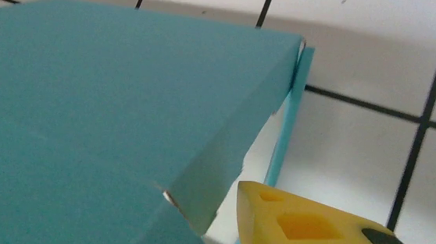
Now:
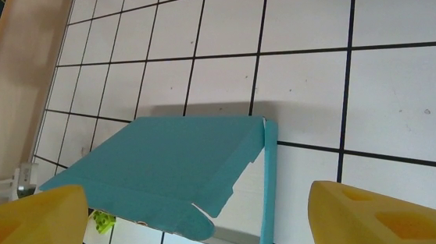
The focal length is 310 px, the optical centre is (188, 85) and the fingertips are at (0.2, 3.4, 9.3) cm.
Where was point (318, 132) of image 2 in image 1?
[384, 82]
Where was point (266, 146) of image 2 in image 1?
[292, 91]
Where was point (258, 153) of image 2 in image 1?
[282, 99]
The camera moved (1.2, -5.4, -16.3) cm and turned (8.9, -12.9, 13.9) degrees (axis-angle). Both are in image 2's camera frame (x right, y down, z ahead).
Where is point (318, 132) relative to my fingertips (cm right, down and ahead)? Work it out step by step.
Match in image 1: (384, 82)
Lens distortion: small
Without the rotation = (384, 82) rotated by (-8.9, 12.9, -13.9) degrees = (497, 68)
Parallax in x = 497 - 318 = 179 px
Pixels from centre = 497 - 188 = 309 px
Depth = (focal length · move right - pixels from centre · move ahead) / parallax = (310 · 1.2 - 309 · (-16.3)) / 179 = (372 - (-5036.7)) / 179 = 5408.7 / 179 = 30.2 cm
Right of the camera = (x - centre x) · depth / focal length = (318 - 188) · 30.2 / 310 = 12.7 cm
Down from the camera = (y - centre y) · depth / focal length = (132 - 85) · 30.2 / 310 = 4.6 cm
From the fingertips = (right, down, depth) - fingertips = (12.7, 4.6, 30.2) - (0.2, 3.4, 9.3) = (12.5, 1.2, 20.9) cm
Is that point where the fingertips would close? no
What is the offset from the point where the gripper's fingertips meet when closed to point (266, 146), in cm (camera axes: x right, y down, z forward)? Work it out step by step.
Match in image 1: (292, 91)
Lens distortion: small
Without the rotation = (292, 91) rotated by (-8.9, 12.9, -13.9) degrees = (383, 105)
Parallax in x = 383 - 266 = 117 px
Pixels from centre = 383 - 188 = 195 px
Depth = (focal length · move right - pixels from centre · move ahead) / parallax = (310 · 1.2 - 195 · (-16.3)) / 117 = (372 - (-3178.5)) / 117 = 3550.5 / 117 = 30.3 cm
Right of the camera = (x - centre x) · depth / focal length = (266 - 188) · 30.3 / 310 = 7.6 cm
Down from the camera = (y - centre y) · depth / focal length = (146 - 85) · 30.3 / 310 = 6.0 cm
From the fingertips = (right, down, depth) - fingertips = (7.6, 6.0, 30.3) - (0.2, 3.4, 9.3) = (7.4, 2.6, 21.0) cm
Is that point where the fingertips would close? no
